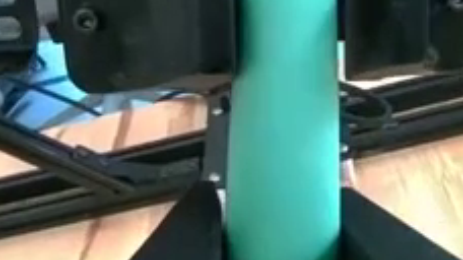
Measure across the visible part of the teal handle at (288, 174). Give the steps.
True span: about 1.5 cm
Endpoints: (229, 173), (338, 176)
Apparent span = sqrt((338 - 229)^2 + (176 - 173)^2) = 109 px
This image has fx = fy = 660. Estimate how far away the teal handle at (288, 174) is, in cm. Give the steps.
Distance = focal length * true span / apparent span = 660 * 1.5 / 109 = 9.1 cm
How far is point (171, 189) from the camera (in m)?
0.56
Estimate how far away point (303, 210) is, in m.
0.09
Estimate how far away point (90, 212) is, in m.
0.58
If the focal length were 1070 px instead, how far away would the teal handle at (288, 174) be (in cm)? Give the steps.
Distance = focal length * true span / apparent span = 1070 * 1.5 / 109 = 14.7 cm
